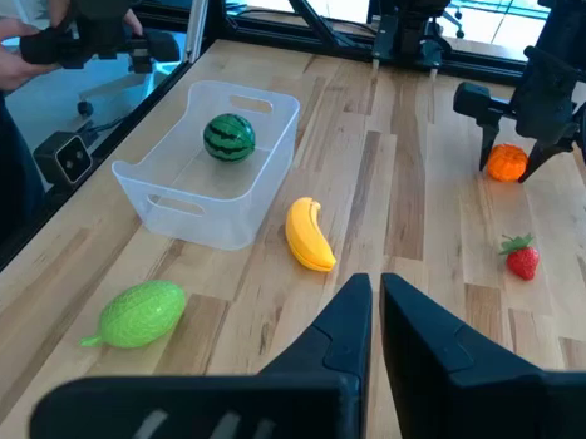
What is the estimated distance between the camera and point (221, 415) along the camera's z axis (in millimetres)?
37

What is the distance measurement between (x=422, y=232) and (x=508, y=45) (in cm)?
58.3

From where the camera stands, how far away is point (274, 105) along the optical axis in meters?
0.503

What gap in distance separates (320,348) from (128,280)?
1.248ft

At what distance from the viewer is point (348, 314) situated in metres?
0.078

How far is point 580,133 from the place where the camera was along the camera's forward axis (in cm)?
44.7

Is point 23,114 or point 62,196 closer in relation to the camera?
point 62,196

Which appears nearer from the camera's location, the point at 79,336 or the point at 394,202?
the point at 79,336

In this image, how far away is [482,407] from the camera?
4.5 cm

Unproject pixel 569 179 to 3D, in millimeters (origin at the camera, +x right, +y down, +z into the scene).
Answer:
(387, -56, 531)

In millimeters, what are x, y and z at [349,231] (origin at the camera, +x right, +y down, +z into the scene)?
(65, 13, 457)

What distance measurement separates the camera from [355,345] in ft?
0.217

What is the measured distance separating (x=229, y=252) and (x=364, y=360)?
0.375 m

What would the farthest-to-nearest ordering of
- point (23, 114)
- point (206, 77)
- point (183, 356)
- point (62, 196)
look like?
point (23, 114) > point (206, 77) > point (62, 196) > point (183, 356)

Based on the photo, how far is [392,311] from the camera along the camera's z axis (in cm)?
8.6

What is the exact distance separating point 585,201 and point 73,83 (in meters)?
2.215

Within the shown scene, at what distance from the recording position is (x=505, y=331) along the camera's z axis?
37.3cm

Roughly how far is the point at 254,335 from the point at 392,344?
0.977 ft

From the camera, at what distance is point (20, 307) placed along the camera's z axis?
38.8cm

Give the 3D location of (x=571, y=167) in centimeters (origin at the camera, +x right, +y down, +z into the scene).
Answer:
(40.6, -7.6, 55.1)

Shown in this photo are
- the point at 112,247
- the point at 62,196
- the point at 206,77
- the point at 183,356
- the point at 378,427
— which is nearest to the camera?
the point at 378,427

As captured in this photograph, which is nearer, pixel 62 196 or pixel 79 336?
pixel 79 336

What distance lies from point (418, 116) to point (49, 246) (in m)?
0.517
